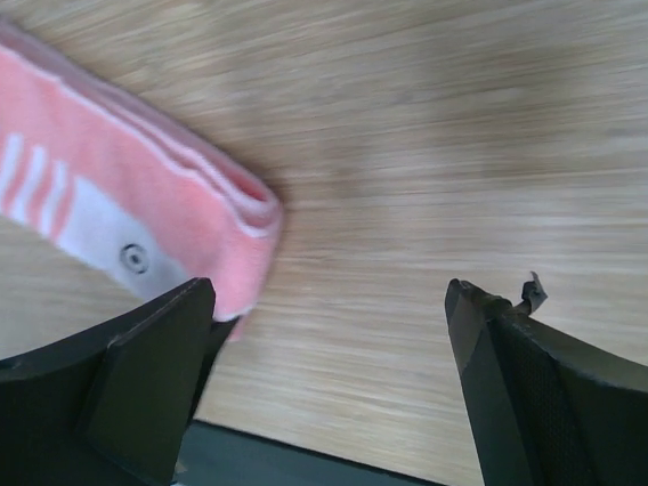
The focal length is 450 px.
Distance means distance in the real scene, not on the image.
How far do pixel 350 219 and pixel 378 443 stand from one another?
0.166 m

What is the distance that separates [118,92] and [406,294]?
0.644ft

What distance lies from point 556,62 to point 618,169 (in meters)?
0.045

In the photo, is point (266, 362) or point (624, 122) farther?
point (266, 362)

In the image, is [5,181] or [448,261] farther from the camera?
[5,181]

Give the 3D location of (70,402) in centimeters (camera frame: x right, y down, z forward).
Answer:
(-4.5, 2.8, 8.0)

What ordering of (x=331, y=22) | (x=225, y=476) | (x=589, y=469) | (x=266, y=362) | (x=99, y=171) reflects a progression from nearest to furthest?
(x=589, y=469)
(x=331, y=22)
(x=99, y=171)
(x=266, y=362)
(x=225, y=476)

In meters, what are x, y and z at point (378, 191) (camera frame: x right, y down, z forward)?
(0.025, -0.024, 0.208)

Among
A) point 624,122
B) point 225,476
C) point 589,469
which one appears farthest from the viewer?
point 225,476

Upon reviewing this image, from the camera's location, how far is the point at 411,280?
0.734ft

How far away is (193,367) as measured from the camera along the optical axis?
13.6 cm

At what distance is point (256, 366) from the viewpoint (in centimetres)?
31.9

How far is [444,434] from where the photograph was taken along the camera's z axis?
266 millimetres

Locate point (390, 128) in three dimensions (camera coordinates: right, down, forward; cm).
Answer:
(2.9, -4.9, 19.1)

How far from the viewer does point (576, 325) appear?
7.67 inches

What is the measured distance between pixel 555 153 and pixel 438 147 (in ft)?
0.146

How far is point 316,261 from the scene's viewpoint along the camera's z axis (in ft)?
0.808

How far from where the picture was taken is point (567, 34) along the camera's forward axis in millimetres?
146

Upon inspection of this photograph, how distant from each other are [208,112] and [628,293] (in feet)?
0.693

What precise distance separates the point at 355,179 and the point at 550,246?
90 millimetres

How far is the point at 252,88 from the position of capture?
213 millimetres

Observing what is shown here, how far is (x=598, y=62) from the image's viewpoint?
0.146 meters

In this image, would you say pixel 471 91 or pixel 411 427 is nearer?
pixel 471 91
